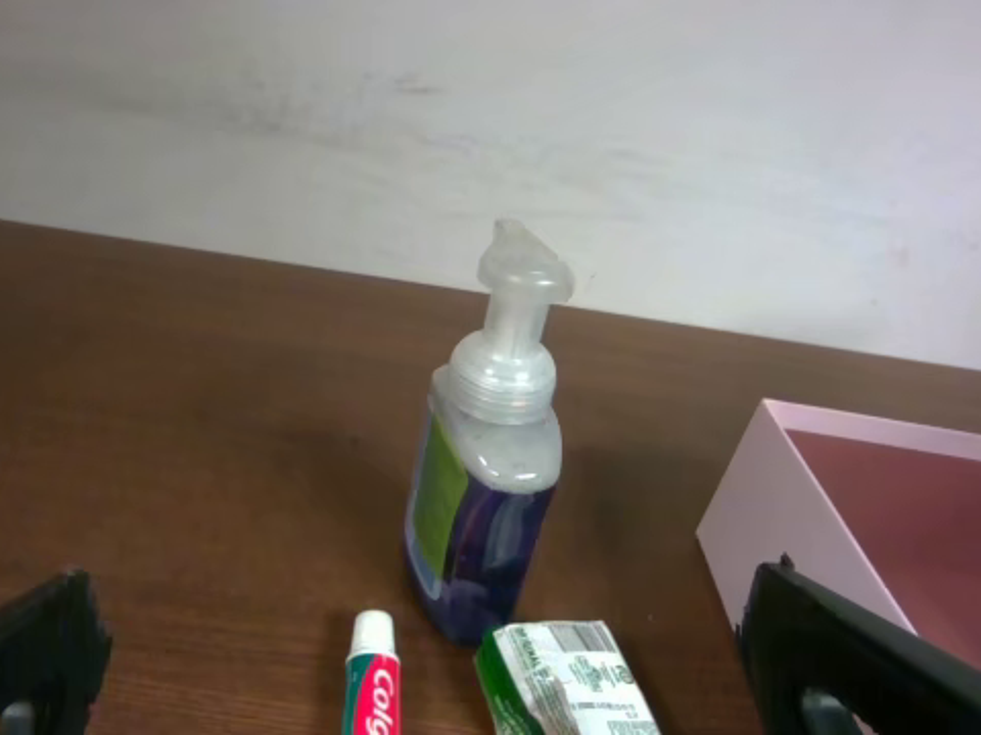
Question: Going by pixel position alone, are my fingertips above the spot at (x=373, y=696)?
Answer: Yes.

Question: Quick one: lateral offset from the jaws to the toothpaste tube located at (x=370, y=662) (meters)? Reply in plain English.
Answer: The arm's lateral step to align the jaws with the toothpaste tube located at (x=370, y=662) is 0.022 meters to the left.

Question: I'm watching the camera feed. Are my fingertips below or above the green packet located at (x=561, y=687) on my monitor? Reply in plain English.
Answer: In the image, the fingertips are above the green packet located at (x=561, y=687).

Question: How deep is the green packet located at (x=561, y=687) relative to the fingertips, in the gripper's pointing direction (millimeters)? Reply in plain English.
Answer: The forward offset of the green packet located at (x=561, y=687) from the gripper's fingertips along the tool axis is 93 millimeters.

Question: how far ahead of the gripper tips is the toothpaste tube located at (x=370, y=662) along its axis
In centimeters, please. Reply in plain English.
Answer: Looking down the gripper's axis, the fingertips are behind the toothpaste tube located at (x=370, y=662) by 10.5 centimeters.

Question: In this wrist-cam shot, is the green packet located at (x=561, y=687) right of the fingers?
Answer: yes

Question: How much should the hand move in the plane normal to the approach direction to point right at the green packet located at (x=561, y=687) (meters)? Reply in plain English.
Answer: Aligning the claw with the green packet located at (x=561, y=687) in the gripper's own frame takes 0.048 meters to the right and 0.135 meters down.

